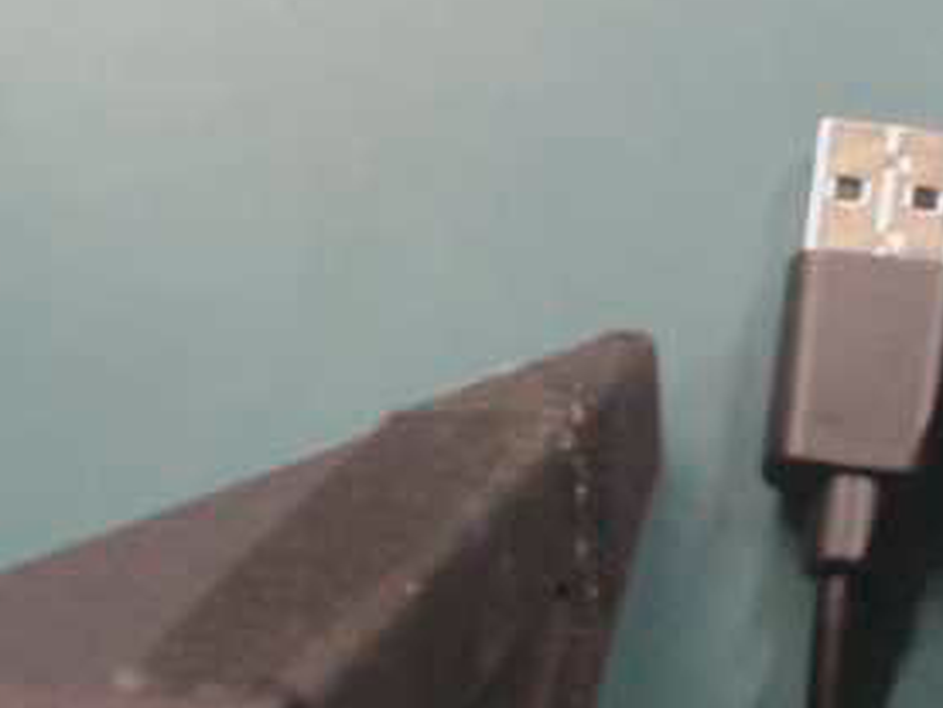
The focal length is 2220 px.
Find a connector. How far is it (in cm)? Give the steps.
Pixel: (872, 285)
Edge pixels: (835, 568), (898, 128)
Size in pixels = √((898 - 835)² + (568 - 128)²) = 444 px
True size ≈ 3.3 cm
Distance = focal length · true size / size in pixels = 2220 · 3.3 / 444 = 16.5 cm
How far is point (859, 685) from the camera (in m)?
0.144
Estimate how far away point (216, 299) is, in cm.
14.9
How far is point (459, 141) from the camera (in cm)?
15.4
